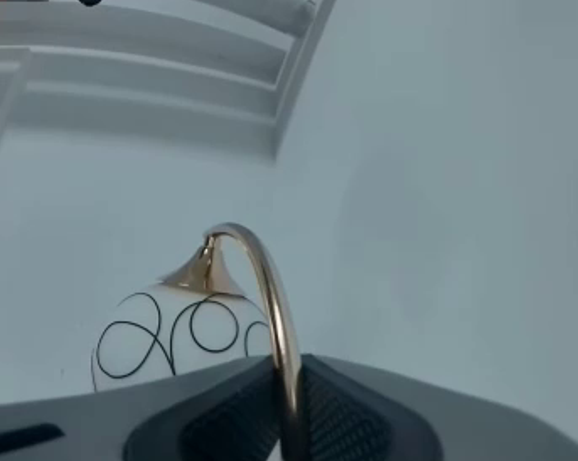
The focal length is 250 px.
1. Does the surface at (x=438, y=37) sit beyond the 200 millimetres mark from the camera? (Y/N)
Y
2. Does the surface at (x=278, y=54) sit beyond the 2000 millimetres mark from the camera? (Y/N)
N
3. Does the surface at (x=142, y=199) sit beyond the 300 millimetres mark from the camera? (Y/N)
Y
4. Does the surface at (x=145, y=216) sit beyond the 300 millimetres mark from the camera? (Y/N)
Y
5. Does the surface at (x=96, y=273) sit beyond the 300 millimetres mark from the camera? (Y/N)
Y
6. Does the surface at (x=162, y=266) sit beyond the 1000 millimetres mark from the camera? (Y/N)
N
